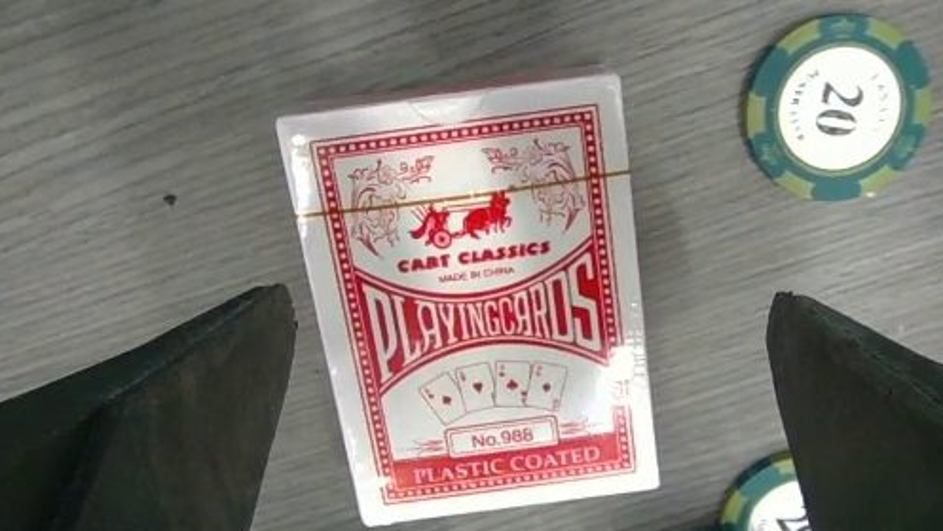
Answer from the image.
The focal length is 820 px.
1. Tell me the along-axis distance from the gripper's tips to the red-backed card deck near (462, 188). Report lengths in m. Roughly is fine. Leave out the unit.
0.02
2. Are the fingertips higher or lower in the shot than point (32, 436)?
higher
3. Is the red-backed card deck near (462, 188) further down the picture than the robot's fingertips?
no
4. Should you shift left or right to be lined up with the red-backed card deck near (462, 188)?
left
